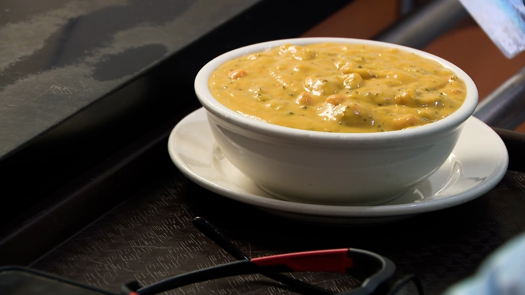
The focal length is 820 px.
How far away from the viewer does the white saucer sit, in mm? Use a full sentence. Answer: The white saucer appears at a camera distance of 412mm.
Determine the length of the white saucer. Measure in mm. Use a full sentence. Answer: Tip to tip, the white saucer measures about 168mm.
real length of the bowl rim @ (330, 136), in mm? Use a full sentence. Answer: From one end to the other, the bowl rim @ (330, 136) is roughly 132mm.
